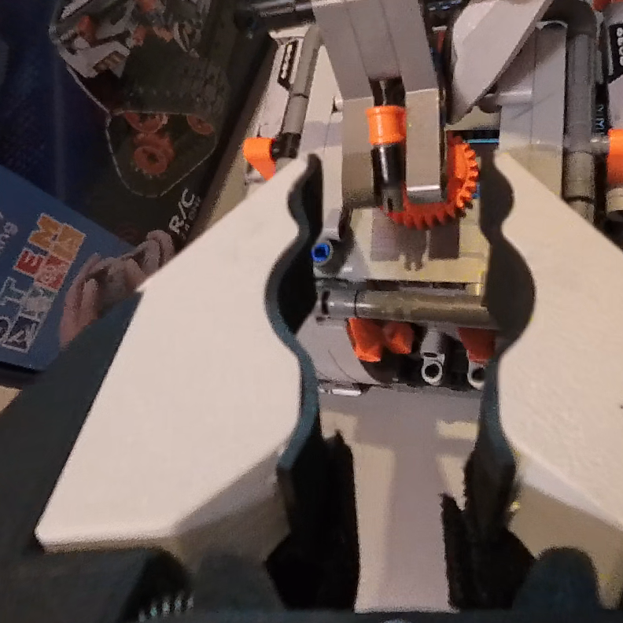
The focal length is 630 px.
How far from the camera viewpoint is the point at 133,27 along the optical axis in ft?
0.809

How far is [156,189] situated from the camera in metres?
0.290

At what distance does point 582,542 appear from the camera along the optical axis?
6.5 centimetres

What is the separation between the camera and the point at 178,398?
0.267ft

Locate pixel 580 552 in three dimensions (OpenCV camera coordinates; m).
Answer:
(0.026, 0.022, 0.061)

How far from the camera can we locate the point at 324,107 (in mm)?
177

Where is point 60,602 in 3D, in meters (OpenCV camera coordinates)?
(-0.021, 0.025, 0.065)

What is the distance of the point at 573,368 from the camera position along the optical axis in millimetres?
78

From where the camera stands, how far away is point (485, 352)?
0.550 ft

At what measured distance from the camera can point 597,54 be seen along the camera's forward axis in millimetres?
153

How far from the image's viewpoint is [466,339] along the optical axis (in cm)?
16.8
